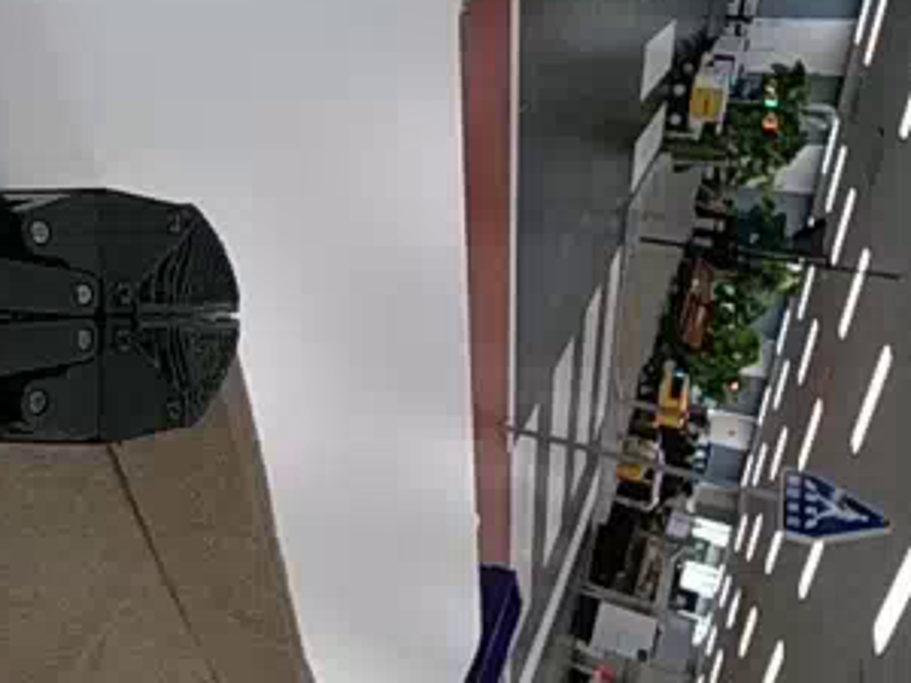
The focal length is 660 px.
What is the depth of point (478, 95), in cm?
282.3
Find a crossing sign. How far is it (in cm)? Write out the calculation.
Position in the image: (827, 517)
Opposite edges: (781, 505), (870, 505)
Span in pixels = 870 - 781 = 89 px
True span ≈ 45.3 cm
Distance from the camera = focal length × true span / span in pixels = 660 × 45.3 / 89 = 335.9 cm
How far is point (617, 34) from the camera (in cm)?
499.7
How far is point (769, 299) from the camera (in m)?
12.471
